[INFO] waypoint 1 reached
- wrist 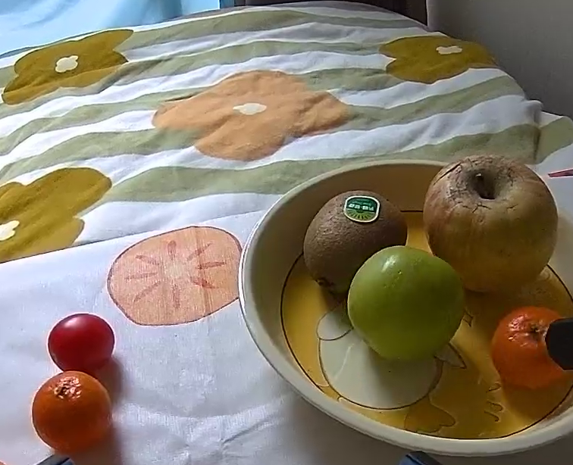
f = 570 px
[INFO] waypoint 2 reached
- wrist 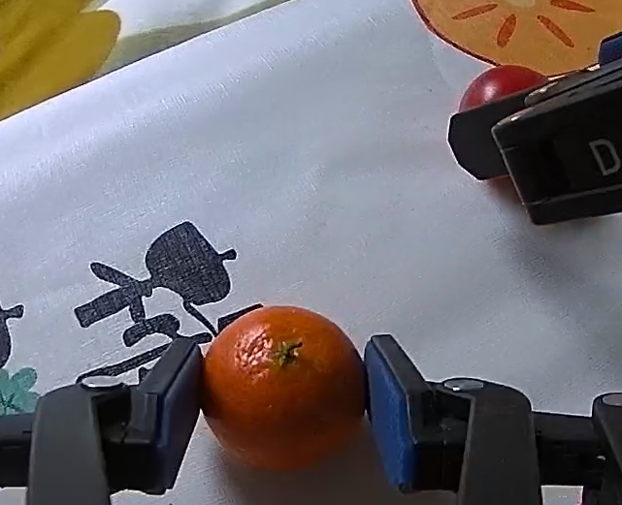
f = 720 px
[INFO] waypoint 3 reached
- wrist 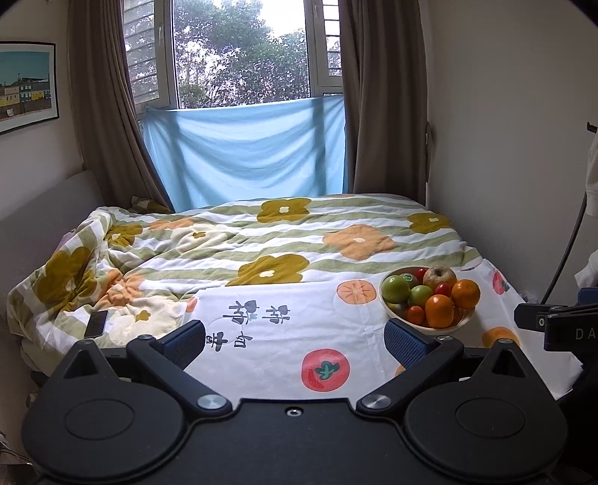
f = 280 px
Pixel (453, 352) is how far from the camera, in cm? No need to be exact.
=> 8 cm
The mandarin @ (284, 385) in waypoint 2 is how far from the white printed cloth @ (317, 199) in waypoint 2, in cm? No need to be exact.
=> 8 cm
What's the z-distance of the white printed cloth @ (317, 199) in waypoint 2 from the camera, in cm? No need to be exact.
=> 21 cm
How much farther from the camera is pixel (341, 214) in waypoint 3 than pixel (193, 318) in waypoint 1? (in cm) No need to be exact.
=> 103 cm
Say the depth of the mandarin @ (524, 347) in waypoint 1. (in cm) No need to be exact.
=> 24 cm
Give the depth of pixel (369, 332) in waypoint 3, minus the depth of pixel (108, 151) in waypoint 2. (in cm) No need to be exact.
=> 25 cm
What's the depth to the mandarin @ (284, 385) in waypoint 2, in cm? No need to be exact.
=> 14 cm
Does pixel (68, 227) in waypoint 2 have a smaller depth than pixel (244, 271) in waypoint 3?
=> yep
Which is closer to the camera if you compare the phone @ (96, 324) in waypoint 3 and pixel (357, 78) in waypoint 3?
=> the phone @ (96, 324) in waypoint 3
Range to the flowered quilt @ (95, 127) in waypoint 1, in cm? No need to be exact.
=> 84 cm
